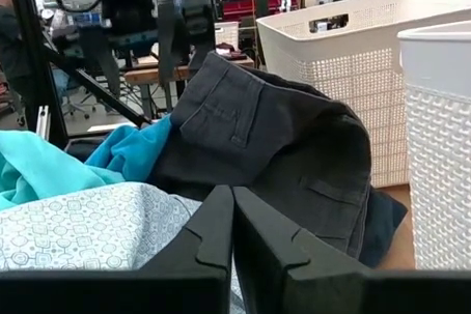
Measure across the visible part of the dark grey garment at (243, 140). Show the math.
Actual size ≈ 21.9 cm
Edges: (171, 115), (369, 184)
Size in pixels = √((369 − 171)² + (184 − 115)²) = 210 px
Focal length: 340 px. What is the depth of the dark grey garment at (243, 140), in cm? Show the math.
Depth = focal length × actual size / size in pixels = 340 × 21.9 / 210 = 35.5 cm
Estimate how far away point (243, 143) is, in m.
0.350
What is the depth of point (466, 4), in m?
0.511
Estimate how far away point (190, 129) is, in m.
0.362
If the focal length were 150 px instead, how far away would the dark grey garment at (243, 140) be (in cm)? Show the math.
Depth = focal length × actual size / size in pixels = 150 × 21.9 / 210 = 15.6 cm
